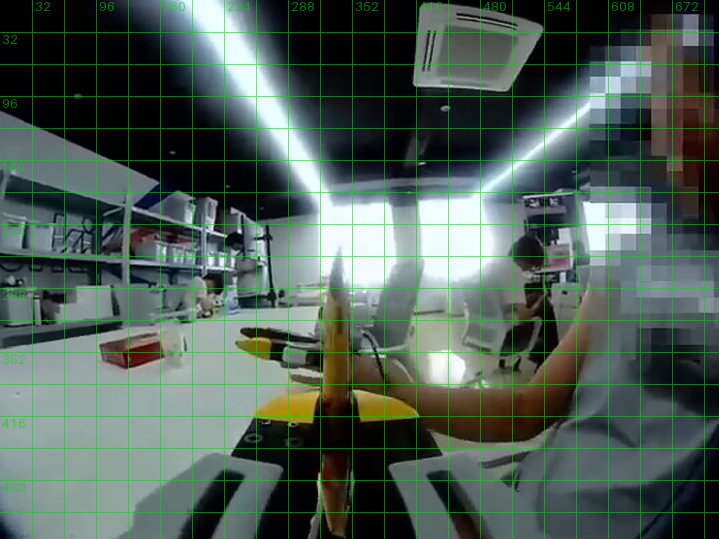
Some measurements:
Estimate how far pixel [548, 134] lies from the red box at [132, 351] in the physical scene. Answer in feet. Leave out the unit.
14.4
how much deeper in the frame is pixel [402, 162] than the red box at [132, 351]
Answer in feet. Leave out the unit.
11.8
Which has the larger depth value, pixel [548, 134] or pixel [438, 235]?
pixel [438, 235]
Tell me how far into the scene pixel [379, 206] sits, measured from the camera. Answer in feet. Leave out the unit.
17.6
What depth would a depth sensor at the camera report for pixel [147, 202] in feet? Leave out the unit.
9.7
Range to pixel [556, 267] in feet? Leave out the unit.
7.2
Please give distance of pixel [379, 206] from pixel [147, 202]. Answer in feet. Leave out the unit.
13.9
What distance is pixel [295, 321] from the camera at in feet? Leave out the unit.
4.3
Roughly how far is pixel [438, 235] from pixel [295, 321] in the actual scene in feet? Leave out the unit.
14.6
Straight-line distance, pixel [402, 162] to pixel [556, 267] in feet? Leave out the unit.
9.3
